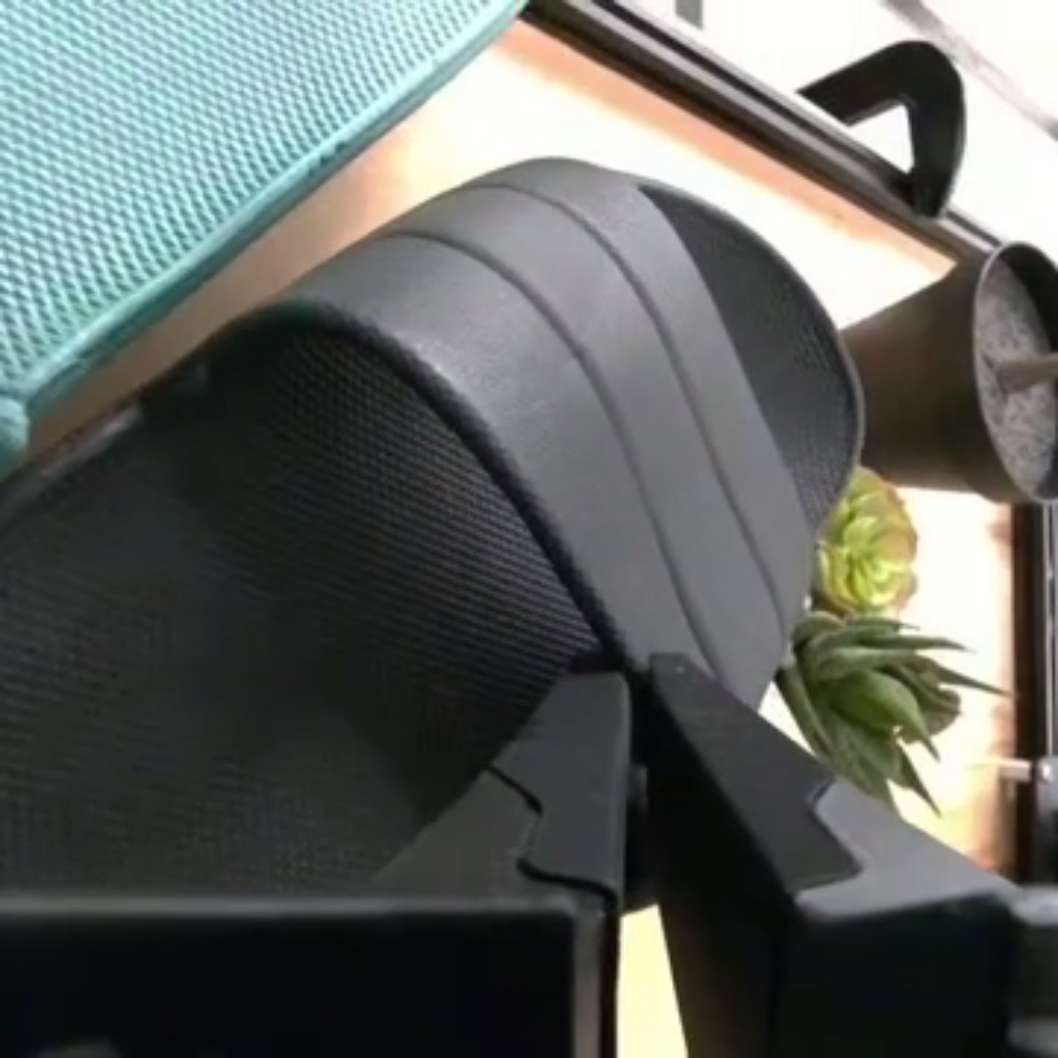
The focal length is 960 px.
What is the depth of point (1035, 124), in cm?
267.7
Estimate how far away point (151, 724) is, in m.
0.131
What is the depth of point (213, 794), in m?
0.135
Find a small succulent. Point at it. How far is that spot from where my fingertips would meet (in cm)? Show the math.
Where the fingertips would meet: at (650, 704), depth ≈ 11.0 cm
Small succulent: at (865, 548), depth ≈ 37.7 cm
Forward = object depth − fingertip depth = 37.7 − 11.0 = 26.7 cm
Right of the fingertips ≈ 11.0 cm
Down from the fingertips ≈ -1.5 cm
Distance = √(forward² + right² + down²) = √(26.7² + 11.0² + (-1.5)²) = 28.9 cm
